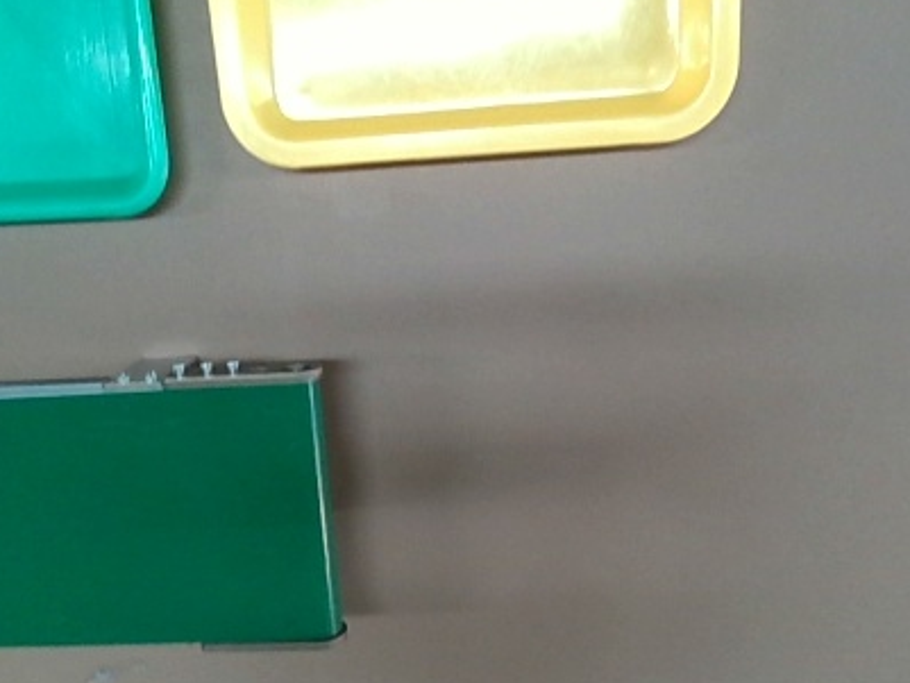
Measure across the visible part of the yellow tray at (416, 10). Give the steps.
True size ≈ 26.5 cm
Opposite edges: (212, 14), (738, 14)
Apparent size = 738 - 212 = 526 px
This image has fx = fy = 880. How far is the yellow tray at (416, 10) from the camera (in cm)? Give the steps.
Distance = focal length * true size / apparent size = 880 * 26.5 / 526 = 44.3 cm
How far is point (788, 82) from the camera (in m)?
0.465
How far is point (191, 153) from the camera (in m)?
0.491
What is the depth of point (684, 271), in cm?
49.6
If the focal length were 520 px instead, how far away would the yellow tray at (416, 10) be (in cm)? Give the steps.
Distance = focal length * true size / apparent size = 520 * 26.5 / 526 = 26.2 cm
